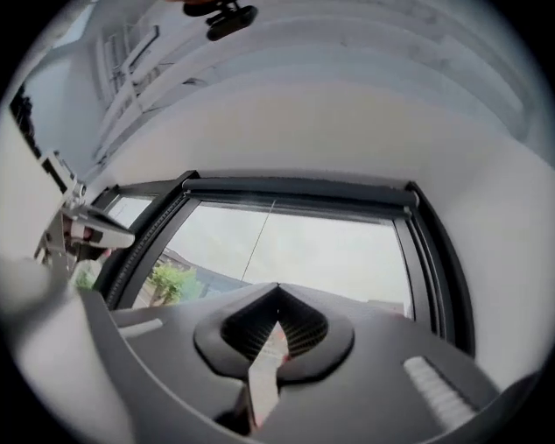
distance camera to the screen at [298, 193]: 0.36 metres
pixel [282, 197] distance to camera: 0.38 metres
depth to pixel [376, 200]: 0.30 metres
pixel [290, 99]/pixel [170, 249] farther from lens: pixel [170, 249]
